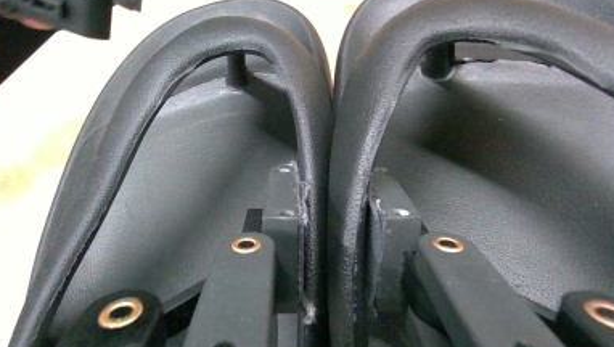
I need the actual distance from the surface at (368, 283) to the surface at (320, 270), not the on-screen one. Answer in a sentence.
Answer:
I'd say 1.2 cm.
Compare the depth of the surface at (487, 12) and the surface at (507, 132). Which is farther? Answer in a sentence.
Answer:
The surface at (507, 132) sits farther back.
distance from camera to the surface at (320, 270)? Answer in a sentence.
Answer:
It's roughly 8.6 cm from the lens.
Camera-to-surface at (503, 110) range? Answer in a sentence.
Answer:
The camera is 13.1 cm from the surface at (503, 110).
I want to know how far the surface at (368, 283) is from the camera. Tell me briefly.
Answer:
About 8.3 cm from the camera.
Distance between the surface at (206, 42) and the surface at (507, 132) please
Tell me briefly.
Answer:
roughly 10.7 cm
